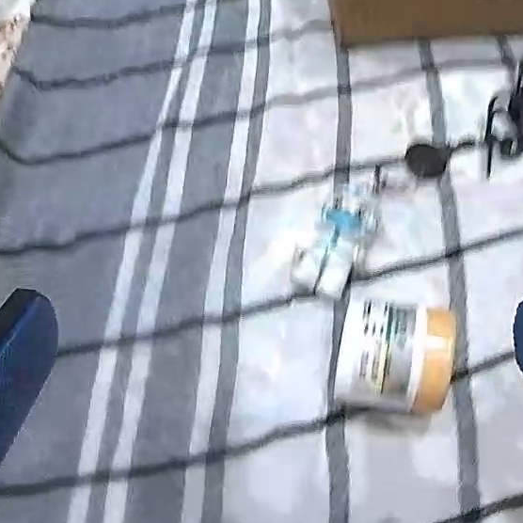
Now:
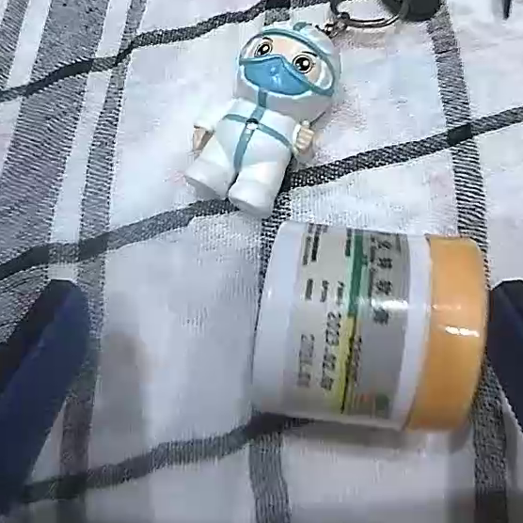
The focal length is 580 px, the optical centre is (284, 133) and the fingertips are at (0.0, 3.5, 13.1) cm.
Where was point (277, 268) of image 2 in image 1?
[350, 320]
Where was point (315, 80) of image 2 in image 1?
[367, 222]
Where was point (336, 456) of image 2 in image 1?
[376, 435]
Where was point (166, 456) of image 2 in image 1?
[276, 435]
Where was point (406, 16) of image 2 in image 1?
[423, 177]
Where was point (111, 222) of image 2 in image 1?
[243, 302]
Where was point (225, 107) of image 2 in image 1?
[312, 236]
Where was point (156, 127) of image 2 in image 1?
[269, 246]
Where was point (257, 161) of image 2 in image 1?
[332, 269]
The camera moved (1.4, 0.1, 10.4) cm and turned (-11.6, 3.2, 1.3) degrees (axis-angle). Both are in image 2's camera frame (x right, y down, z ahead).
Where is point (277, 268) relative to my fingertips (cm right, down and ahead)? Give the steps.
Same point in image 1: (350, 320)
Lens distortion: too large to triangulate
Depth ≈ 9.9 cm
Right of the camera = (x - centre x) × depth / focal length = (277 - 284) × 9.9 / 580 = -0.1 cm
Down from the camera = (y - centre y) × depth / focal length = (268 - 133) × 9.9 / 580 = 2.3 cm
Offset = (right, down, depth) - fingertips = (-0.1, 2.3, 9.9) - (0.0, 3.5, 13.1) = (-0.1, -1.2, -3.2) cm
Is that point where the fingertips would close? no
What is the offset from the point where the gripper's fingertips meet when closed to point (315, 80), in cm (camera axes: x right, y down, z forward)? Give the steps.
Same point in image 1: (367, 222)
Lens distortion: too large to triangulate
Depth ≈ 14.1 cm
Right of the camera = (x - centre x) × depth / focal length = (315 - 284) × 14.1 / 580 = 0.8 cm
Down from the camera = (y - centre y) × depth / focal length = (80 - 133) × 14.1 / 580 = -1.3 cm
Offset = (right, down, depth) - fingertips = (0.8, -1.3, 14.1) - (0.0, 3.5, 13.1) = (0.8, -4.8, 1.0) cm
Is that point where the fingertips would close? no
